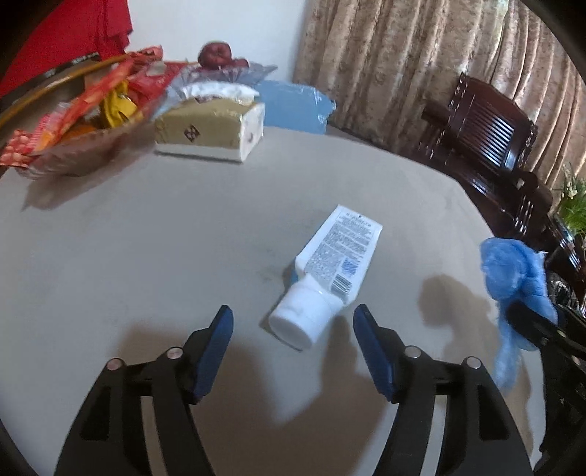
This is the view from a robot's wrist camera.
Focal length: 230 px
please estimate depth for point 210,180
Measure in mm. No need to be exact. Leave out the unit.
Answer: 201
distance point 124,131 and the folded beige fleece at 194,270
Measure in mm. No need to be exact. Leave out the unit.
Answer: no folded beige fleece visible
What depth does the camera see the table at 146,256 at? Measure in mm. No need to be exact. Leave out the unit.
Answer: 136
